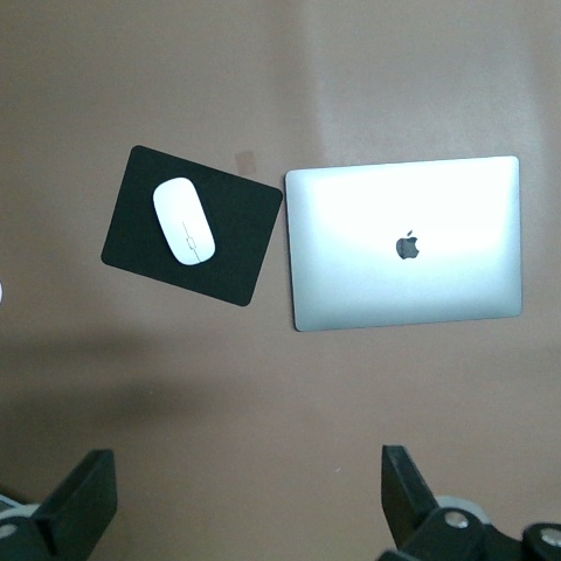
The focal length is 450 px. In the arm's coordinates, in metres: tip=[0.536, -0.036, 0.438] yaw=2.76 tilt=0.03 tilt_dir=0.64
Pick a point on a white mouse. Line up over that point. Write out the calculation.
White mouse: pixel (186, 228)
Where the gripper would land: (277, 294)
Gap right in the image ≈ -0.113 m
Gap up in the image ≈ 0.089 m
Image right, in the arm's axes = (cos(yaw), sin(yaw)) = (cos(2.76), sin(2.76)) = (-0.928, 0.372)
Image up, in the arm's axes = (-sin(yaw), cos(yaw)) = (-0.372, -0.928)
Move = gap right × image right + gap up × image up = -0.113 × (-0.928, 0.372) + 0.089 × (-0.372, -0.928) = (0.072, -0.125) m
Goal = tip + move = (0.536, -0.036) + (0.072, -0.125) = (0.608, -0.161) m
Length of the move = √(0.072² + (-0.125)²) = 0.144 m
Already lined up (within 0.02 m)? 0.144 ≥ 0.02, so no
